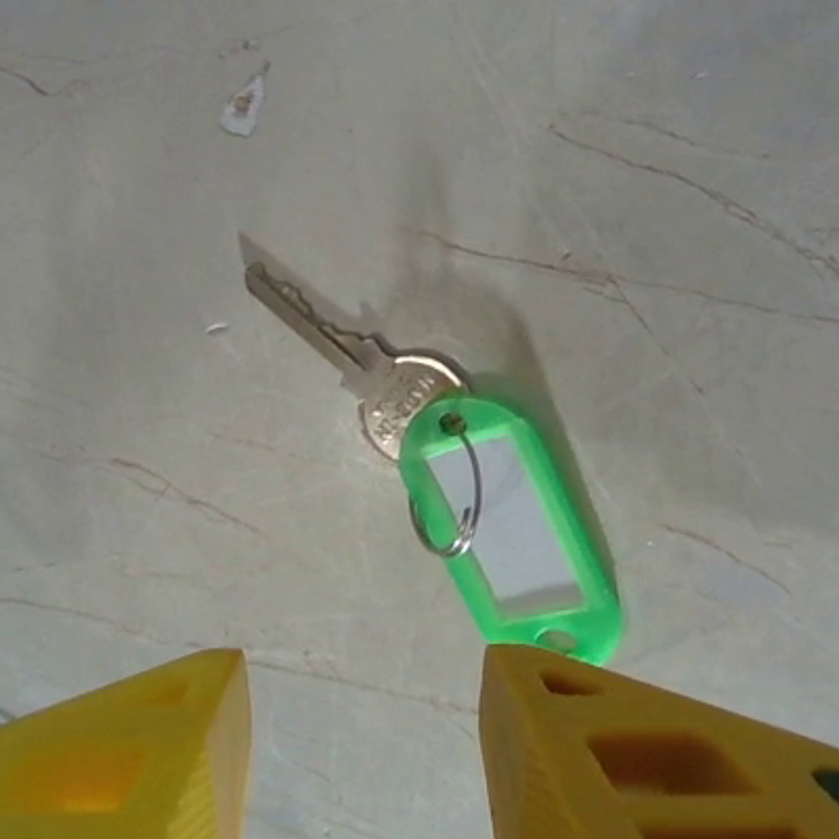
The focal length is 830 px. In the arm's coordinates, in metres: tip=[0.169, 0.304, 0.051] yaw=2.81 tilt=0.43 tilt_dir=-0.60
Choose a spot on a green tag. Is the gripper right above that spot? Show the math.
Green tag: at (510, 544)
Going straight down, the gripper lands at: (467, 526)
Error right in the picture: about 0.007 m
Error up in the picture: about -0.002 m
Picture right, in the arm's axes = (cos(yaw), sin(yaw)) = (cos(2.81), sin(2.81)) = (-0.946, 0.326)
Picture up, in the arm's axes = (-sin(yaw), cos(yaw)) = (-0.326, -0.946)
Move = error right * picture right + error up * picture up = 0.007 * (-0.946, 0.326) + (-0.002) * (-0.326, -0.946) = (-0.006, 0.004) m
Target = tip + move = (0.169, 0.304) + (-0.006, 0.004) = (0.163, 0.308) m
Distance to move = sqrt((-0.006)^2 + 0.004^2) = 0.007 m
Lined up (within 0.02 m)? 0.007 < 0.02, so yes
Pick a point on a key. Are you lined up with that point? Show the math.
Key: at (355, 366)
Going straight down, the gripper lands at: (467, 526)
Error right in the picture: about -0.019 m
Error up in the picture: about 0.024 m
Picture right, in the arm's axes = (cos(yaw), sin(yaw)) = (cos(2.81), sin(2.81)) = (-0.946, 0.326)
Picture up, in the arm's axes = (-sin(yaw), cos(yaw)) = (-0.326, -0.946)
Move = error right * picture right + error up * picture up = -0.019 * (-0.946, 0.326) + 0.024 * (-0.326, -0.946) = (0.010, -0.029) m
Target = tip + move = (0.169, 0.304) + (0.010, -0.029) = (0.179, 0.275) m
Distance to move = sqrt(0.010^2 + (-0.029)^2) = 0.031 m
Lined up (within 0.02 m)? 0.031 >= 0.02, so no
